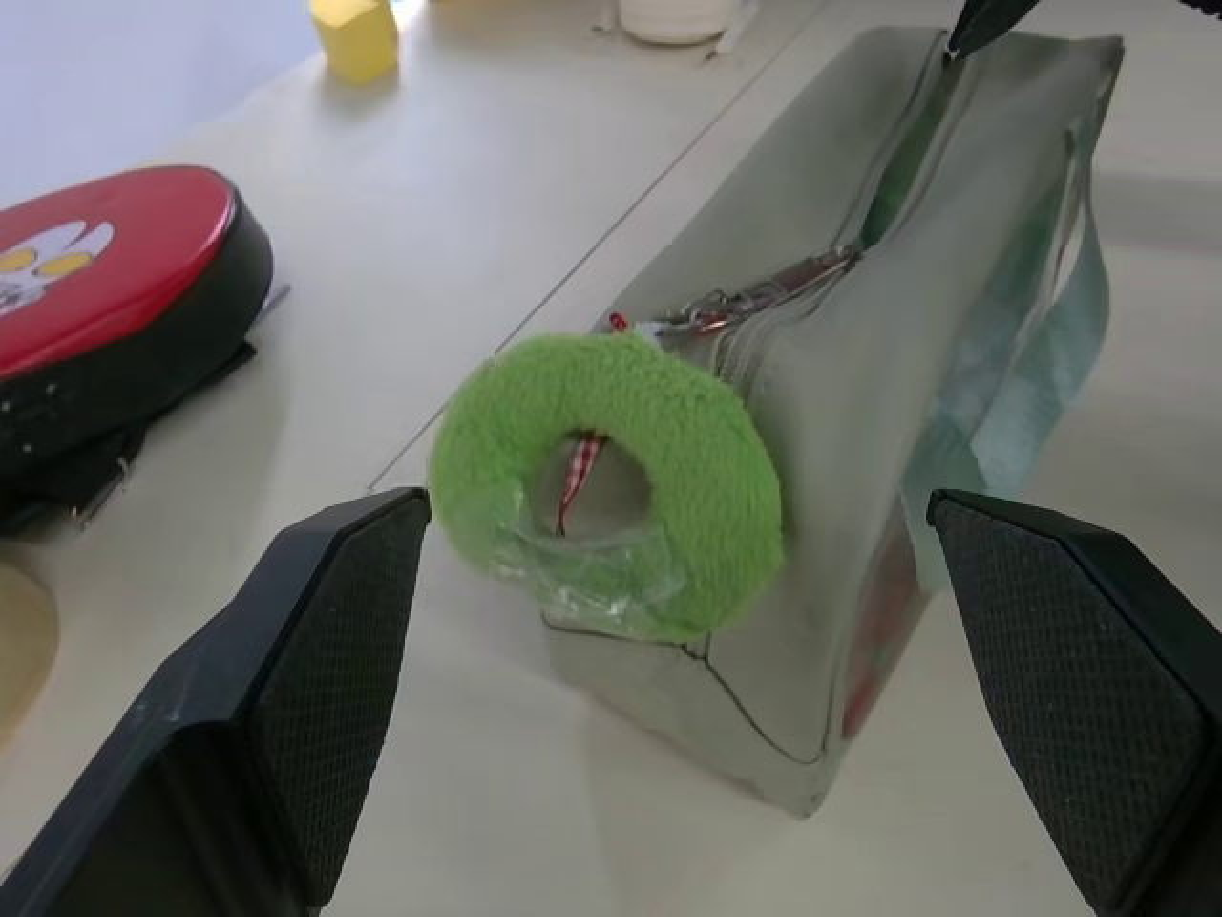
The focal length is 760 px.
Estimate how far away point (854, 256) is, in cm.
17.4
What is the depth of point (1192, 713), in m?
0.060
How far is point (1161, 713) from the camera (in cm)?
6.1
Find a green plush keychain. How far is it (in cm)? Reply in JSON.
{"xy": [554, 386], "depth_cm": 14.4}
